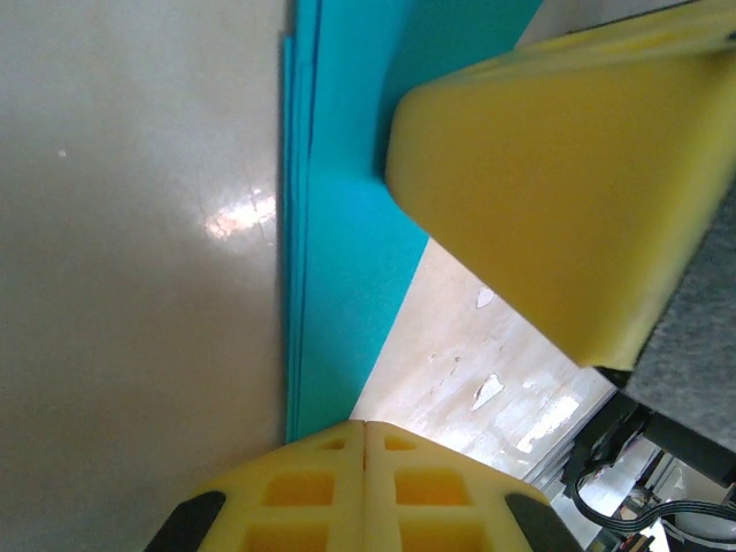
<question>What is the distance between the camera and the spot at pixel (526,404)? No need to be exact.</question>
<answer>17 centimeters from the camera.</answer>
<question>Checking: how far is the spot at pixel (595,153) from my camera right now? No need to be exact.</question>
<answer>The camera is 4 centimeters from the spot at pixel (595,153).</answer>
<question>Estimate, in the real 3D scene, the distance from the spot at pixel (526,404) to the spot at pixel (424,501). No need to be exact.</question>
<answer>Around 11 centimeters.</answer>
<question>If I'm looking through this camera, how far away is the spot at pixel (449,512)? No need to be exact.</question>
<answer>6 centimeters.</answer>
